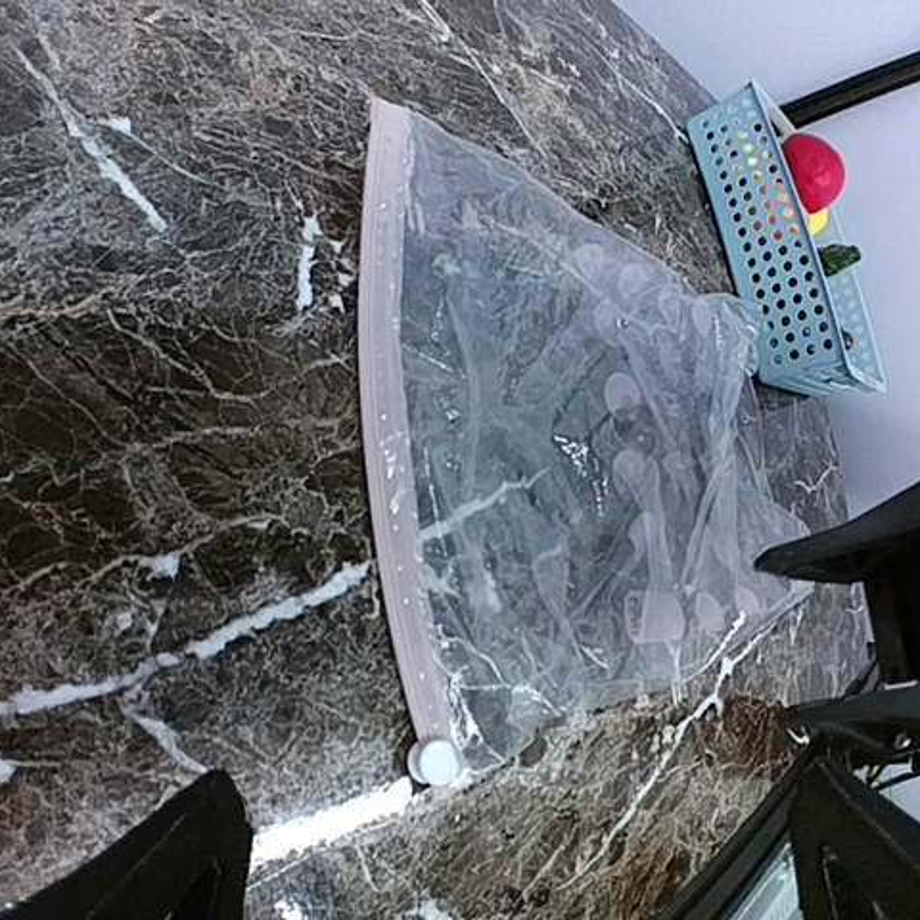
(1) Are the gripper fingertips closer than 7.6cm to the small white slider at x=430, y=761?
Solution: No
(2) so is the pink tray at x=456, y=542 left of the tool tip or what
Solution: There isn't a pink tray in this view.
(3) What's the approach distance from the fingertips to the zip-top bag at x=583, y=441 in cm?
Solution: Approx. 22.9cm
